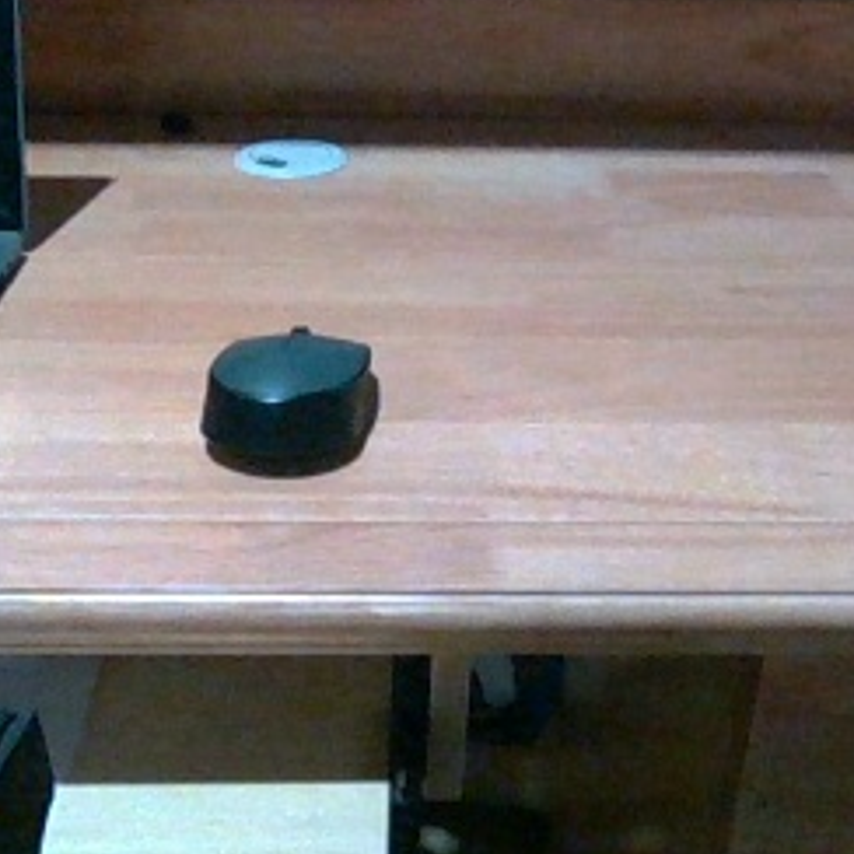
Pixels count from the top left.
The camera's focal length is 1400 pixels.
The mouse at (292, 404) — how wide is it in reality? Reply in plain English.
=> The estimated width of the mouse at (292, 404) is 0.062 m.
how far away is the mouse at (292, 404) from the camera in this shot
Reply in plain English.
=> The mouse at (292, 404) has a depth from the camera of 0.487 m.
